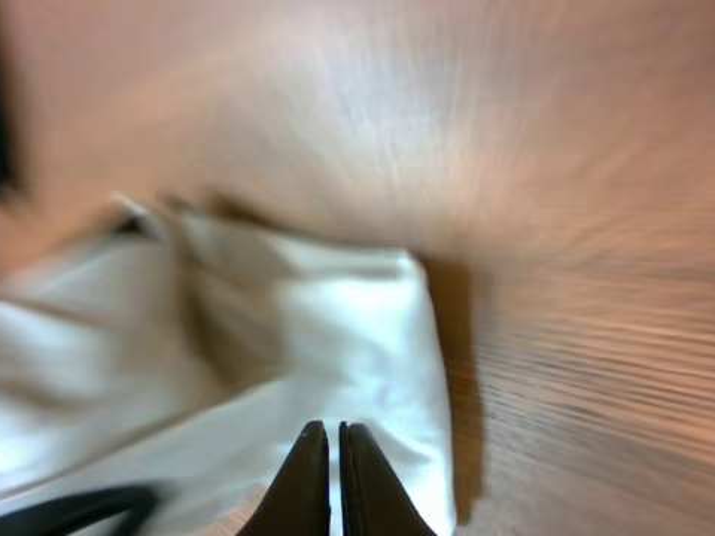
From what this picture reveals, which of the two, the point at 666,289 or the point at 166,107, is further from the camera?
the point at 166,107

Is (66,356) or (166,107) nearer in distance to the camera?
(66,356)

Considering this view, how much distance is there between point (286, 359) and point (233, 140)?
0.104m

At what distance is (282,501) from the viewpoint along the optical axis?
6.2 cm

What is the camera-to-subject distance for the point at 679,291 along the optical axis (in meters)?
0.128

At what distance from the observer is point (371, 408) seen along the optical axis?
8.08 inches

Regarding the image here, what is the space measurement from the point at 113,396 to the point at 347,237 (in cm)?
10.8

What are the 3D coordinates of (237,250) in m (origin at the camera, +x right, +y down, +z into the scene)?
(-0.057, -0.008, 0.226)

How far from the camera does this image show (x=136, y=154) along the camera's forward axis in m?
0.282

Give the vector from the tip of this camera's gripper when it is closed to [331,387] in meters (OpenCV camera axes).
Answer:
(-0.009, 0.018, 0.118)

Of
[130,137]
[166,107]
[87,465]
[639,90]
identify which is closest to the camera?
[639,90]

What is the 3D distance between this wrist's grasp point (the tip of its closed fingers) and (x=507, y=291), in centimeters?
8.7

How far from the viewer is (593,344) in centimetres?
14.6

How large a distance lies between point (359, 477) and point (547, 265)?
4.06 inches

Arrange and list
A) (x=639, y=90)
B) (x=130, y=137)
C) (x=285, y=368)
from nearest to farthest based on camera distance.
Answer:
(x=639, y=90), (x=285, y=368), (x=130, y=137)

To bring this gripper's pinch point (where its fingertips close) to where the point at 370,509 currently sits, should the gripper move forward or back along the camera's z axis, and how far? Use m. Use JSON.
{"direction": "back", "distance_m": 0.035}

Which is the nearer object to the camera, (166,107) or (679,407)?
(679,407)

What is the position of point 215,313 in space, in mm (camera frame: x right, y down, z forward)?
(-67, 21, 226)

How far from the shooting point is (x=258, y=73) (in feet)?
0.659

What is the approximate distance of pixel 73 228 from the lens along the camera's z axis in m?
0.375

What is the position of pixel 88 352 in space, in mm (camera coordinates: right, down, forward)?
(-102, 32, 179)

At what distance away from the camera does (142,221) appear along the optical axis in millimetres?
228

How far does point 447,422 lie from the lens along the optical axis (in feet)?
0.615

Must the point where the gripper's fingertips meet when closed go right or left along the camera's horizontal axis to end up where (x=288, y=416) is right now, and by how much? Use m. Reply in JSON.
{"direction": "left", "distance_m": 0.028}

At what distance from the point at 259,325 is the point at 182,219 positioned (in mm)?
68

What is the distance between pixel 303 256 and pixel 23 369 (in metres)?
0.112
